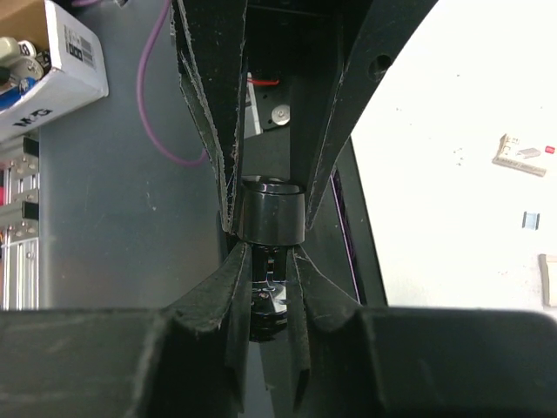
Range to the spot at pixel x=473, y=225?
The depth is 38 cm.
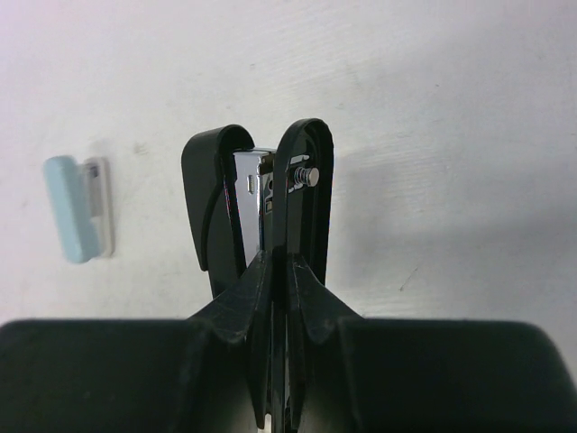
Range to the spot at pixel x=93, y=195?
The depth is 35 cm.
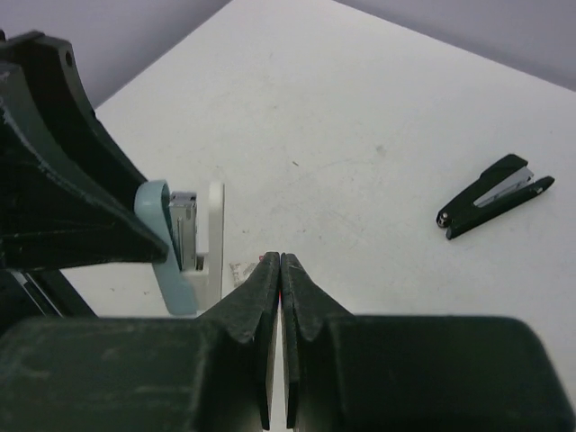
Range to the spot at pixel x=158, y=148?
The depth is 59 cm.
